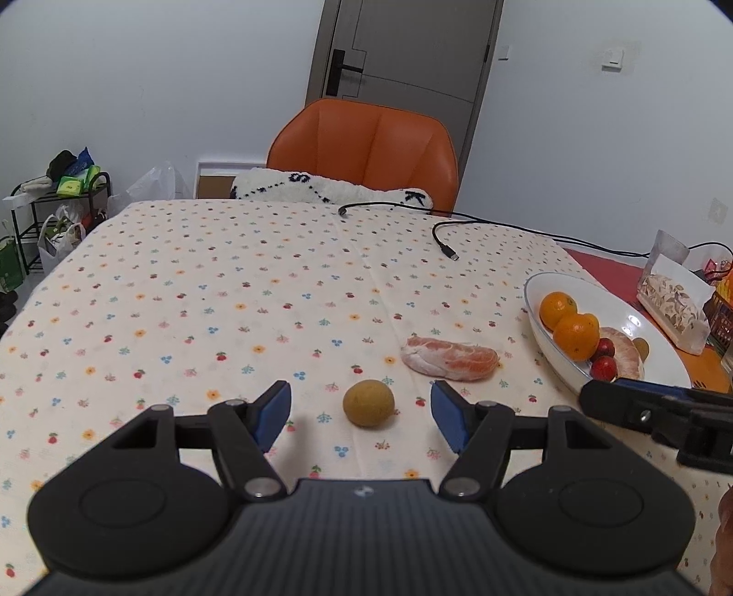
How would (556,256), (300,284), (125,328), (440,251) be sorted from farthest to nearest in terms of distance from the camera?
(556,256), (440,251), (300,284), (125,328)

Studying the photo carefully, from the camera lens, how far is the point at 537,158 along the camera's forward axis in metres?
1.171

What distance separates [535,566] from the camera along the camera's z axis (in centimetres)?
3.7

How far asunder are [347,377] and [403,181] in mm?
718

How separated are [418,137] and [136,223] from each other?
2.278ft

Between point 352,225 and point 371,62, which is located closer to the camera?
point 352,225

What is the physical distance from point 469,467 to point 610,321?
1.172 feet

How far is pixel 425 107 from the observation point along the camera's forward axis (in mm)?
1499

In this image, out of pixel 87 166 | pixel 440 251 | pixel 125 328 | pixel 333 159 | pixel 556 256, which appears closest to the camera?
pixel 125 328

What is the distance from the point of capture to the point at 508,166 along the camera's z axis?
4.479ft

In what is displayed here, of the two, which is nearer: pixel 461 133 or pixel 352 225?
pixel 352 225

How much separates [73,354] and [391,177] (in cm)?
80.5

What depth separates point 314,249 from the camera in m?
0.357

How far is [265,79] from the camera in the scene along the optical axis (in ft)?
4.194

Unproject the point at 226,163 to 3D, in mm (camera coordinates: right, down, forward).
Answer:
(-665, -694, 1460)

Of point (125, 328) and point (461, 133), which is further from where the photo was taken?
point (461, 133)

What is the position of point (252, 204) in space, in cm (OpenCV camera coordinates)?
(-15.4, -14.2, 44.1)

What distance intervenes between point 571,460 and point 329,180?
0.793 metres

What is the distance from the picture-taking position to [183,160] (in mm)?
1401

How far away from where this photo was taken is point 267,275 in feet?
0.979

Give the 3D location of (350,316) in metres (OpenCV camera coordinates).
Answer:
(-0.010, 0.008, 0.269)

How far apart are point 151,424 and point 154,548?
51 mm

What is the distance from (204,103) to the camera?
1271 millimetres
